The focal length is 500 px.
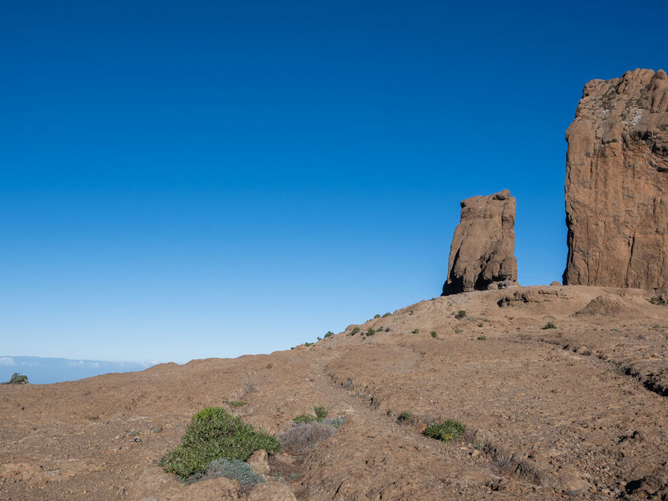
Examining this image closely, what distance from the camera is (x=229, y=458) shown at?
36.7ft

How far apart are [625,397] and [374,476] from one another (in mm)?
9082

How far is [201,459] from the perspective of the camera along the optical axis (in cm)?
1056

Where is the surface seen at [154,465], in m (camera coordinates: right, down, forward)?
(-4.09, 4.90, 11.15)

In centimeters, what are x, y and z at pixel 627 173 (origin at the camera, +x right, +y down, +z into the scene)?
(2300, -606, 4147)

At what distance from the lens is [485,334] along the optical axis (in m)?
32.2

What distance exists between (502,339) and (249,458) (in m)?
20.3

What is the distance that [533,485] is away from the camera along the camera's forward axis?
9638mm

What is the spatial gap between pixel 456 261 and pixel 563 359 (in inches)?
1339

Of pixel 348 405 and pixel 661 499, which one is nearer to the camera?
pixel 661 499

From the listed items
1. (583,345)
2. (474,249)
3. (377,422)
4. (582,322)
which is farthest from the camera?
(474,249)

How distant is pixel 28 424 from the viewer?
14836mm

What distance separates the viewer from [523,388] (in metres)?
17.5

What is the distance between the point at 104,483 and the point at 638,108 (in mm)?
46286

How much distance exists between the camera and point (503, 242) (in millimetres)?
50099

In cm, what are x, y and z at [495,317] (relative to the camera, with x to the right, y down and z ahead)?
(1151, 482, 3709)

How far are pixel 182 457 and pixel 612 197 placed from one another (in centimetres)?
4087

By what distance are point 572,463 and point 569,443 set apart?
1.18 meters

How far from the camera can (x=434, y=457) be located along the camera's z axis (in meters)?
11.3

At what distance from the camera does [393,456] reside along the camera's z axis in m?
11.3

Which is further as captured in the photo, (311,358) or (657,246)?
(657,246)

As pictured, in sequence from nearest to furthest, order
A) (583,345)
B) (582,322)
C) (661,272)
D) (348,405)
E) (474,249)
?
(348,405) < (583,345) < (582,322) < (661,272) < (474,249)

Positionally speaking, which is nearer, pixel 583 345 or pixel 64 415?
pixel 64 415
